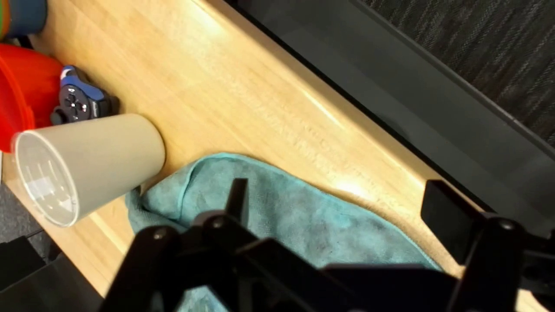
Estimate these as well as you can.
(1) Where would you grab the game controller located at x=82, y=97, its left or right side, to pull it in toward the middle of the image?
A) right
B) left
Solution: A)
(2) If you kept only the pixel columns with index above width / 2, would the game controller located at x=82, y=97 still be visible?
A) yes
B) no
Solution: B)
